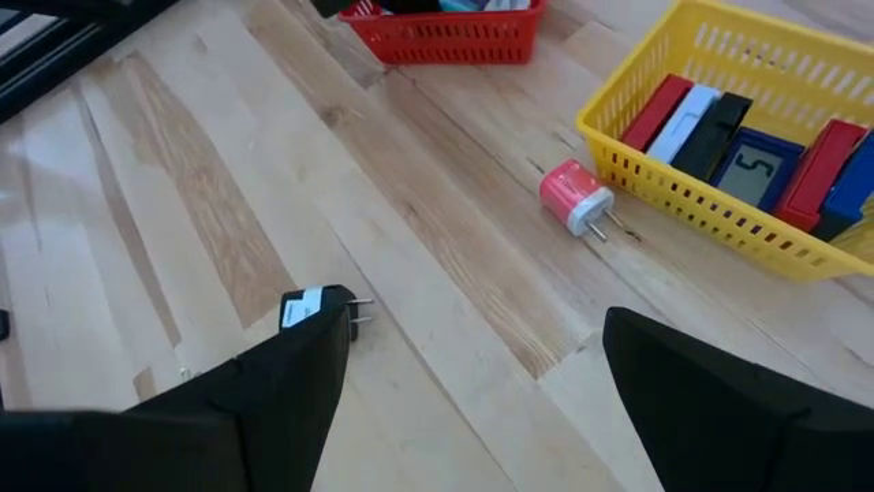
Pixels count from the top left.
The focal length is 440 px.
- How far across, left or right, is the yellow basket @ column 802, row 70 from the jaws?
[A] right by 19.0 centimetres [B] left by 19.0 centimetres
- [A]
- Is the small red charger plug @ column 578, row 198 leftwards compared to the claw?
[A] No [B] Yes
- [A]
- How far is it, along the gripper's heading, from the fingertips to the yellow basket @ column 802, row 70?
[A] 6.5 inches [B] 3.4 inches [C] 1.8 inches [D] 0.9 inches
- [A]
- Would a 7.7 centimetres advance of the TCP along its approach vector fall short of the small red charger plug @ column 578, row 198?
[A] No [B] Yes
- [B]
